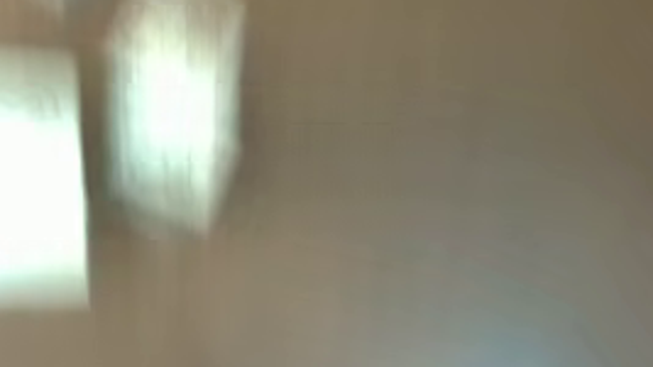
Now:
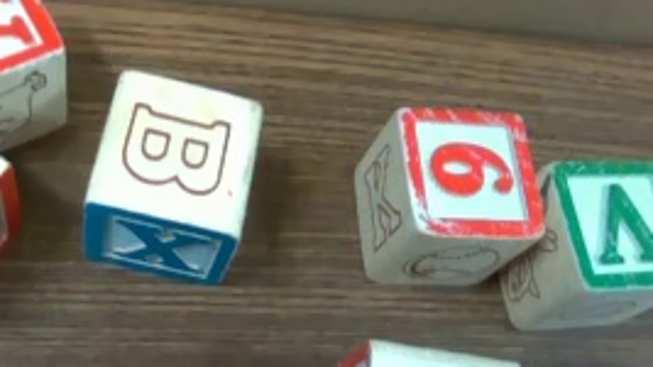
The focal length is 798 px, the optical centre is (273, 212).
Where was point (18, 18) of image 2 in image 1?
out of view
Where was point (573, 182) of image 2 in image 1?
out of view
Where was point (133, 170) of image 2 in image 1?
out of view
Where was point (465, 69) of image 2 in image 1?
out of view
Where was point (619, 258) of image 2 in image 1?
out of view
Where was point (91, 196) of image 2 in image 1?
out of view
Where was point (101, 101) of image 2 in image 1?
out of view
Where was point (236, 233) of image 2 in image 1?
out of view
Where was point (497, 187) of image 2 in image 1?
out of view
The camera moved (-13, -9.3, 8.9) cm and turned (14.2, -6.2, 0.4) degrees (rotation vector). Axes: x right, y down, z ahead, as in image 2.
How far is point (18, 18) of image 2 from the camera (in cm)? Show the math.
In image 1: out of view, so can't triangulate
Estimated depth ≈ 16.0 cm
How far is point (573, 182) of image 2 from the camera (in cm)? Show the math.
In image 1: out of view, so can't triangulate
Estimated depth ≈ 17.1 cm
